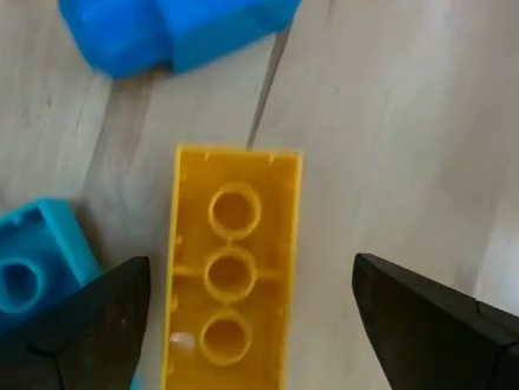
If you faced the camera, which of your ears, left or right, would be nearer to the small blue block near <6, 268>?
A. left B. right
B
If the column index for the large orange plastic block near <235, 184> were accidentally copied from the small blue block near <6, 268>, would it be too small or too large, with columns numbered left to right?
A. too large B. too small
B
